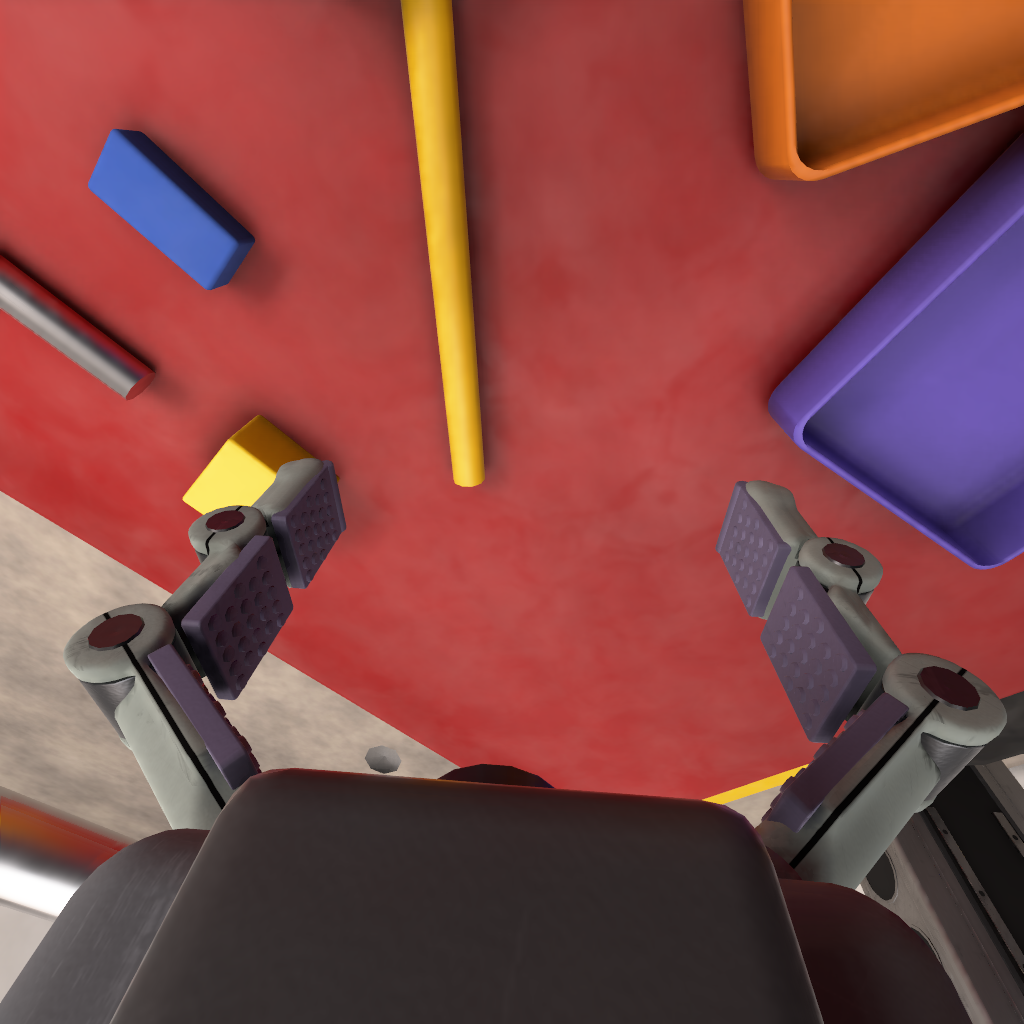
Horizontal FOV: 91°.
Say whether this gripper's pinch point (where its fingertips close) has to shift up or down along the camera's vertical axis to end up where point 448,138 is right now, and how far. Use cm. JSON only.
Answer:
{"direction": "up", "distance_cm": 12.5}

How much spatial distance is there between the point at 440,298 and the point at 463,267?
15 millimetres

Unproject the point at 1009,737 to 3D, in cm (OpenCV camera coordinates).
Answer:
(55.0, 24.9, 55.4)

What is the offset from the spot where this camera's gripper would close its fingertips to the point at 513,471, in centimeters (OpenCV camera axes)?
(-0.4, -1.8, 11.8)

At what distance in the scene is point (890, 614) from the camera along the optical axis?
0.295 m

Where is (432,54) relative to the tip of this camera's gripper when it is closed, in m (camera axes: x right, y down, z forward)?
(-0.030, -0.141, 0.018)

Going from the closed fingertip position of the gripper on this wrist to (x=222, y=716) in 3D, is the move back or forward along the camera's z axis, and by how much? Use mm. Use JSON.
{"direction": "back", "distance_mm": 68}

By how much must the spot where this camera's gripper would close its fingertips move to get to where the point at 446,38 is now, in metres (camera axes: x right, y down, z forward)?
(-0.025, -0.146, 0.018)

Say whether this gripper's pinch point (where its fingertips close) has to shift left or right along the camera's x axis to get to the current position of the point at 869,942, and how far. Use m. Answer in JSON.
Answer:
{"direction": "right", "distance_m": 0.024}

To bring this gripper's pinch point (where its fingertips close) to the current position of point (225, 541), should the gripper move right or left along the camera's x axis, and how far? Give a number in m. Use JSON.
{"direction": "left", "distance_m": 0.065}

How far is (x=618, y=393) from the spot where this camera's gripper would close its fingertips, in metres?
0.114

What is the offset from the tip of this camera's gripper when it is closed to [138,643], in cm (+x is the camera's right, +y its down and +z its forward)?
(-6.5, 2.4, -5.9)

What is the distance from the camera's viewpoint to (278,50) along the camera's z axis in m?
0.172

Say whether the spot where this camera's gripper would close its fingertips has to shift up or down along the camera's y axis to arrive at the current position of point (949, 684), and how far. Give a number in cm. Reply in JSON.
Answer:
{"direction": "down", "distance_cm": 2.9}

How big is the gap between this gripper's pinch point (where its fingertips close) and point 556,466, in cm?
11.8

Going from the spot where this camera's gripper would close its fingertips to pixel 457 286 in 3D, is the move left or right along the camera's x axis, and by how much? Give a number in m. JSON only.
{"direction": "left", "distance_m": 0.026}

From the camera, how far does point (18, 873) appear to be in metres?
0.212

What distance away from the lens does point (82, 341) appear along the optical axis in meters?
0.219

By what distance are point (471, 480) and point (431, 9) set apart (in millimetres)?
165
